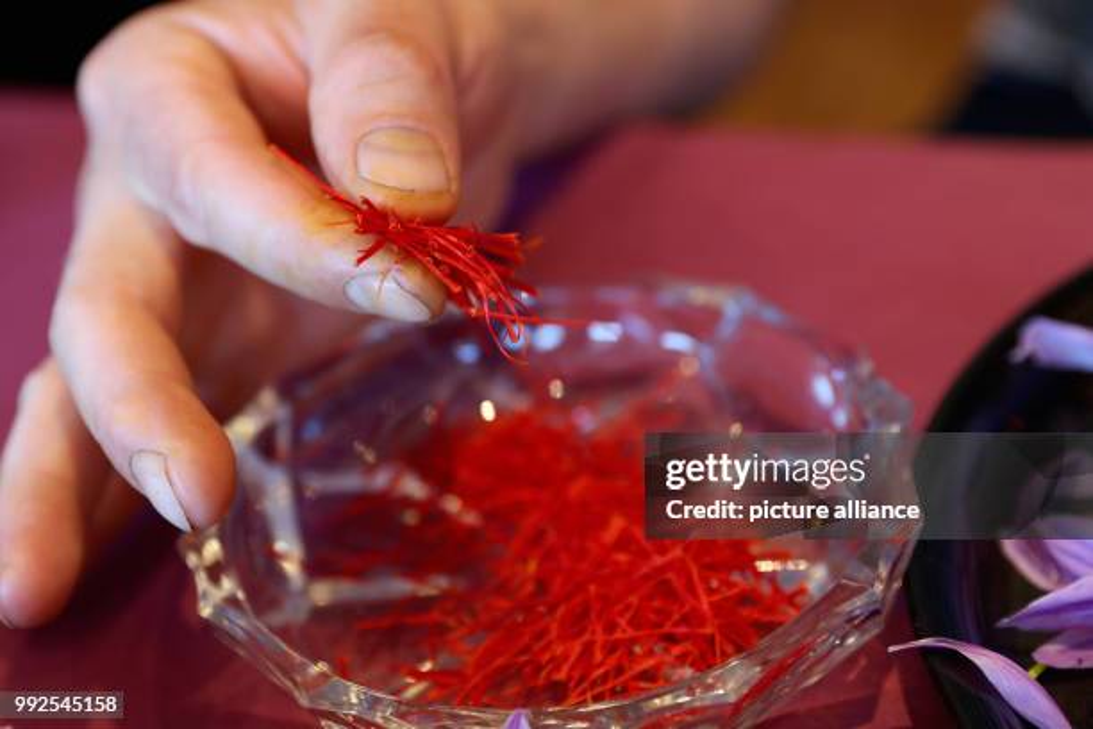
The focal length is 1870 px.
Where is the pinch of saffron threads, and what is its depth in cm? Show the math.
Position in the image: (445, 258)
Edge pixels: (270, 147), (531, 318)
Size in the image = sqrt((531 - 270)^2 + (318 - 147)^2) = 312 px
True size: about 4.9 cm
Depth = focal length * true size / size in the image = 1870 * 4.9 / 312 = 29.4 cm
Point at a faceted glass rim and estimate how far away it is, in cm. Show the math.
Position in the image: (618, 710)
Edge pixels: (222, 635), (908, 426)
Size in the image = sqrt((908 - 222)^2 + (635 - 426)^2) = 717 px
True size: about 11.3 cm
Depth = focal length * true size / size in the image = 1870 * 11.3 / 717 = 29.5 cm
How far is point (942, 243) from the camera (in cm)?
41.1
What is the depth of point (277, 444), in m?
0.347
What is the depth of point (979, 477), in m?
0.307
